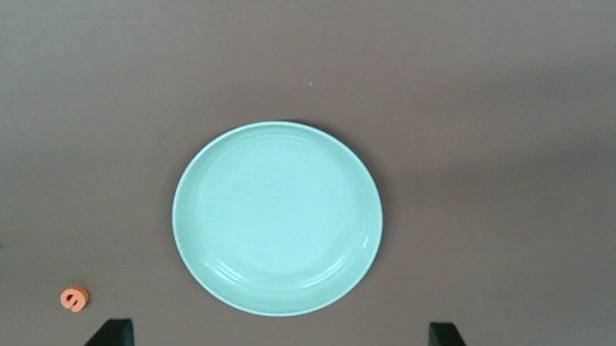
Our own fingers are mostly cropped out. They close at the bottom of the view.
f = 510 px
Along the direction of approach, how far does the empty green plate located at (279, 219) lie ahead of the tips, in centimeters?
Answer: about 33.6 centimeters
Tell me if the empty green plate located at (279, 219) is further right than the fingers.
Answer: no
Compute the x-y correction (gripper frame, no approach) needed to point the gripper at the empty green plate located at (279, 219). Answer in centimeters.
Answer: left by 2.6 centimeters and down by 4.8 centimeters
